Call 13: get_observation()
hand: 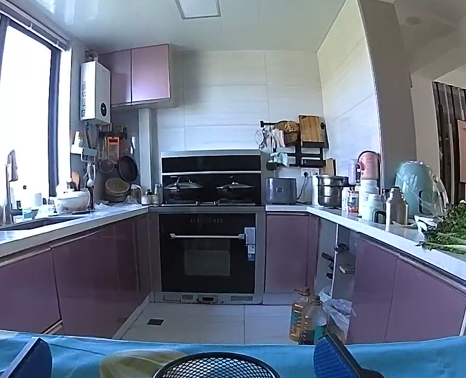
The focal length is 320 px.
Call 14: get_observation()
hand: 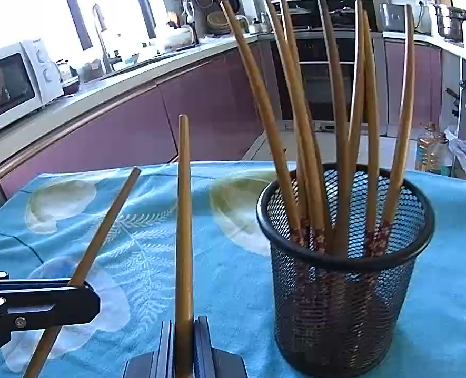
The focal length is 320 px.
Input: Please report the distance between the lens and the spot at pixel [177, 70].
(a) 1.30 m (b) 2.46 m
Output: a
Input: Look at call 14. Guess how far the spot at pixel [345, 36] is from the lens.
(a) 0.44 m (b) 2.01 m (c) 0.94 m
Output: b
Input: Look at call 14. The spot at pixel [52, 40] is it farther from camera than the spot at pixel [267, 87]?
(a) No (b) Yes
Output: a
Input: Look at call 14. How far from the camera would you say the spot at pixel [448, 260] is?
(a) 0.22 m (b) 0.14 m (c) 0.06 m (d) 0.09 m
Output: a
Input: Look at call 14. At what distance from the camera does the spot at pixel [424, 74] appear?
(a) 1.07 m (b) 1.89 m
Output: b
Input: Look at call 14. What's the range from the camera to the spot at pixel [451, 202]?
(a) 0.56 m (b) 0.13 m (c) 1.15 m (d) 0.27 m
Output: d
